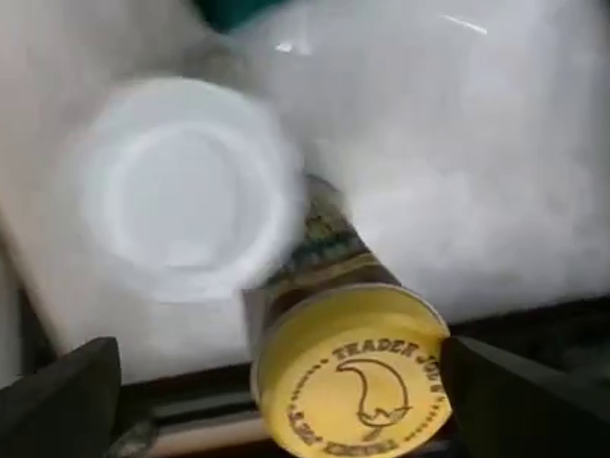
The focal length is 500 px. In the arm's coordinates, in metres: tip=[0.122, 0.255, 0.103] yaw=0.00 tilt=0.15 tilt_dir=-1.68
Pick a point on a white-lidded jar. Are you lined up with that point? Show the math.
White-lidded jar: at (192, 197)
Going straight down, the gripper lands at: (287, 357)
Offset right in the picture ≈ -0.020 m
Offset up in the picture ≈ 0.036 m
Picture right, in the arm's axes = (cos(yaw), sin(yaw)) = (cos(0.00), sin(0.00)) = (1.000, 0.000)
Picture up, in the arm's axes = (-sin(yaw), cos(yaw)) = (0.000, 1.000)
Move = offset right × picture right + offset up × picture up = -0.020 × (1.000, 0.000) + 0.036 × (0.000, 1.000) = (-0.020, 0.036) m
Goal = tip + move = (0.122, 0.255) + (-0.020, 0.036) = (0.102, 0.291) m
Distance to move = √((-0.020)² + 0.036²) = 0.041 m
Lined up (within 0.02 m)? 0.041 ≥ 0.02, so no
